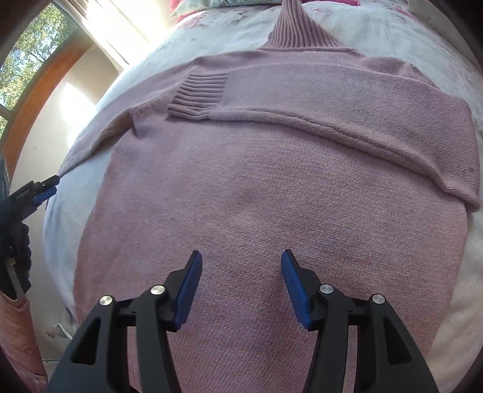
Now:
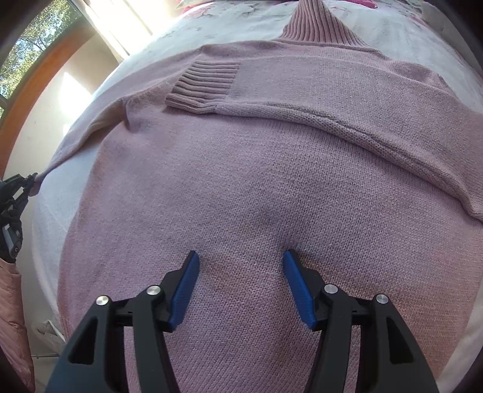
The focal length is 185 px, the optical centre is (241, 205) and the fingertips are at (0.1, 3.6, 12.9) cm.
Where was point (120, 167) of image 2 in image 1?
[131, 167]
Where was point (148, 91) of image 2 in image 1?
[152, 102]
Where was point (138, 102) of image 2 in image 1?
[143, 112]
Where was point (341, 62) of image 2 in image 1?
[315, 66]
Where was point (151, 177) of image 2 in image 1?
[158, 174]
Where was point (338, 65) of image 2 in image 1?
[312, 68]
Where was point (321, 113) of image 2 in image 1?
[291, 113]
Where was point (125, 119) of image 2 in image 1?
[133, 127]
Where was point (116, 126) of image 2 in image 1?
[125, 134]
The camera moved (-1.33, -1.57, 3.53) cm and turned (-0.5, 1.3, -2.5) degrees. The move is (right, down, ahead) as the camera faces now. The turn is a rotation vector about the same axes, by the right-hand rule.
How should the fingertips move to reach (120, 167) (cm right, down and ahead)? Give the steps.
In image 1: (131, 167)
Lens distortion: too large to triangulate
Depth ≈ 16.1 cm
Right of the camera ≈ -12.7 cm
Down from the camera ≈ -4.0 cm
From the fingertips = (right, down, depth) - fingertips = (-12.7, -4.0, 16.1) - (0.1, 3.6, 12.9) = (-12.8, -7.6, 3.2) cm
Between the fingers? no
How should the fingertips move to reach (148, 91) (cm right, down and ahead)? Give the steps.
In image 1: (152, 102)
Lens distortion: too large to triangulate
Depth ≈ 18.0 cm
Right of the camera ≈ -11.7 cm
Down from the camera ≈ -14.5 cm
From the fingertips = (right, down, depth) - fingertips = (-11.7, -14.5, 18.0) - (0.1, 3.6, 12.9) = (-11.8, -18.1, 5.1) cm
Between the fingers? no
